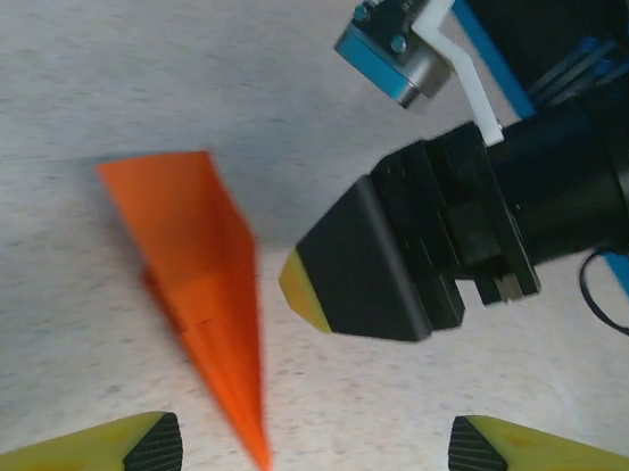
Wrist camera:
The white screwed bracket @ column 427, row 25 sideways from the fingers: how far? Use inches. Right by 1.5 in
In the approach direction, what's the distance between the fingertips and the white screwed bracket @ column 427, row 25? Use inches. 4.5 in
Tell me the up/down offset of the white screwed bracket @ column 427, row 25 relative to the end effector's line of sight in the wrist image. Use inches. Up by 3.2 in
